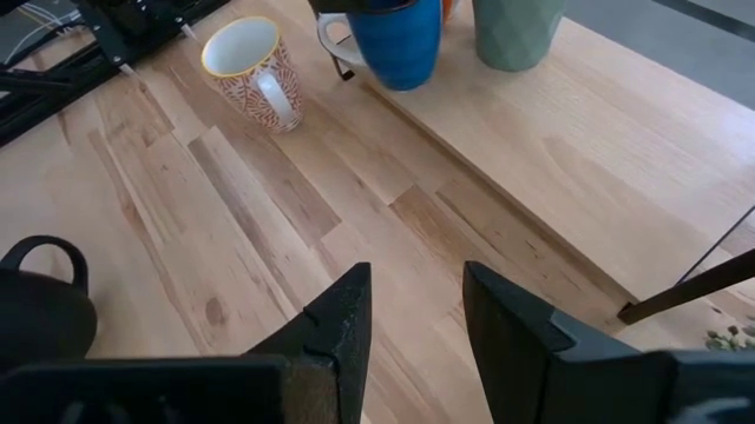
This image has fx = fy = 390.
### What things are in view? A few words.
Mugs, wooden surface, raised board, black gripper, cables, bit of plant

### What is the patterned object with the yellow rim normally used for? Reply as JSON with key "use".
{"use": "drinking hot beverages"}

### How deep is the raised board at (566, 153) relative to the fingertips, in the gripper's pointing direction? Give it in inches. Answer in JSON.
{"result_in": 9.1}

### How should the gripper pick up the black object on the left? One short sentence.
Grip it gently by its handle or rim and keep it upright.

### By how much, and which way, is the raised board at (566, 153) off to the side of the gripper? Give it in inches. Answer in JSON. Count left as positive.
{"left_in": -5.7}

